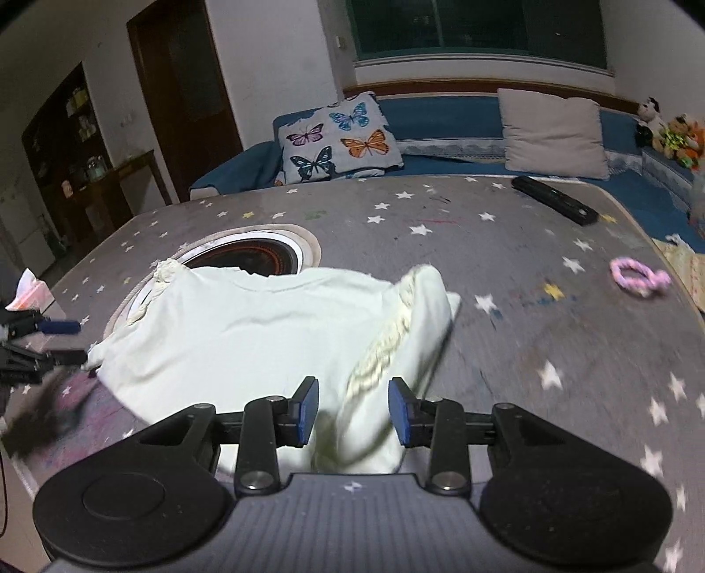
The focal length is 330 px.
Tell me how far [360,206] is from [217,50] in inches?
87.62

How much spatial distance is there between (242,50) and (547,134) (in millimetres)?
1973

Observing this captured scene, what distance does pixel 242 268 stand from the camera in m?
0.42

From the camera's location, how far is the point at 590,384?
0.638 ft

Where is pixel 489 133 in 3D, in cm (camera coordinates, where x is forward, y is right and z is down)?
(153.2, 76.5, -95.6)

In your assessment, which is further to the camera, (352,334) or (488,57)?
(488,57)

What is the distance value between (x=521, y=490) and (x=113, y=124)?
11.956 feet

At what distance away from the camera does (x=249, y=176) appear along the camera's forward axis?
1.69 m

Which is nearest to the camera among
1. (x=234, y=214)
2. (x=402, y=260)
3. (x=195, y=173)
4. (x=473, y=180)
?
(x=402, y=260)

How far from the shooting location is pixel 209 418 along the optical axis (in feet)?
0.27

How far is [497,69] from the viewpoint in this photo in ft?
5.73

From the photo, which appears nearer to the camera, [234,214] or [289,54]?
[234,214]

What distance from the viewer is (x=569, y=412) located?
0.18 metres

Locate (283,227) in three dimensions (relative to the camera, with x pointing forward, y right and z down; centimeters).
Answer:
(48.7, -10.7, -12.0)

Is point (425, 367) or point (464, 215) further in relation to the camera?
point (464, 215)

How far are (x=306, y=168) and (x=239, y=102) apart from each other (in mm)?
1000

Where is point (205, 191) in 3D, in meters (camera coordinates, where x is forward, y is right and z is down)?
(1.464, -0.740, -0.571)

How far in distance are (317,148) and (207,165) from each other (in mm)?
1441

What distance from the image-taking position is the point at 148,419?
0.764 feet

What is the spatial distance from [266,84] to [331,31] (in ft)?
1.89

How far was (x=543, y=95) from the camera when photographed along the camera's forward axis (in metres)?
1.22

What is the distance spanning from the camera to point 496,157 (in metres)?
1.56

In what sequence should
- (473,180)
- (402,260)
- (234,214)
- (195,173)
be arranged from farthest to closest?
1. (195,173)
2. (234,214)
3. (473,180)
4. (402,260)
